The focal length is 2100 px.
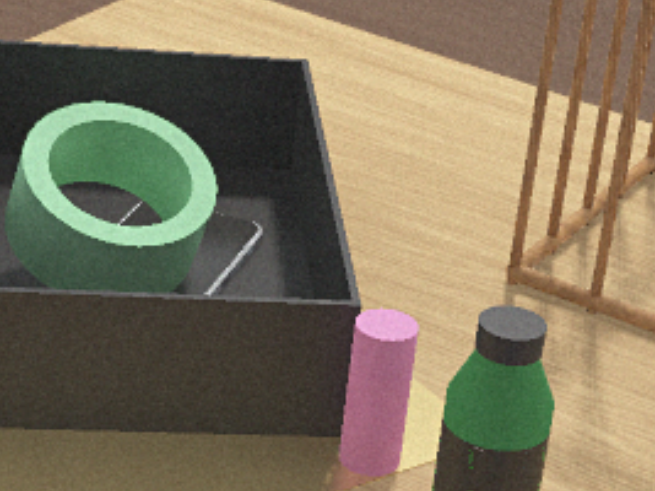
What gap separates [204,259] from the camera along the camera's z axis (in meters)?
1.170

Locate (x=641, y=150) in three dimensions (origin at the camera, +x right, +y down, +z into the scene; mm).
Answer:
(209, -63, 1392)

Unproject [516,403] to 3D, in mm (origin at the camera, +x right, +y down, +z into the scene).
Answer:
(81, 68, 904)

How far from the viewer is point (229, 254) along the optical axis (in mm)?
1178

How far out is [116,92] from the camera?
1267 mm

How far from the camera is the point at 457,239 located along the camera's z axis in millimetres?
1249

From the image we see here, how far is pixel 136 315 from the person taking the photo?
1000 mm

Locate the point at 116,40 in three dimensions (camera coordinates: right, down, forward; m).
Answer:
(-0.144, -0.141, 1.464)

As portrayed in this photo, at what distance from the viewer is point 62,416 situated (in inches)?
40.23

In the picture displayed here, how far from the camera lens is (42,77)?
1258 millimetres

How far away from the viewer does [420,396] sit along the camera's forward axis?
1084mm

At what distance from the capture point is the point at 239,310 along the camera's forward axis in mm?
1004
